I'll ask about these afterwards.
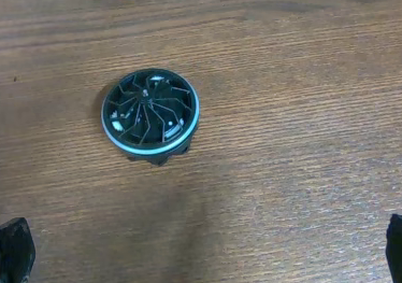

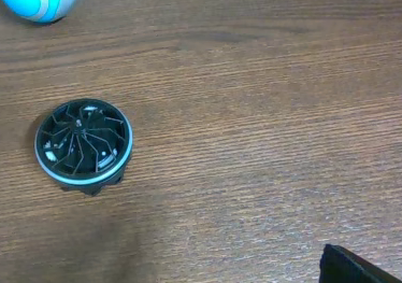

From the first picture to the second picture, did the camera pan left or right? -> Right.
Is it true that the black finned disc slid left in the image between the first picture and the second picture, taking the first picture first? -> Yes.
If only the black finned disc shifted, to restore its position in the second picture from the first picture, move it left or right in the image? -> Left.
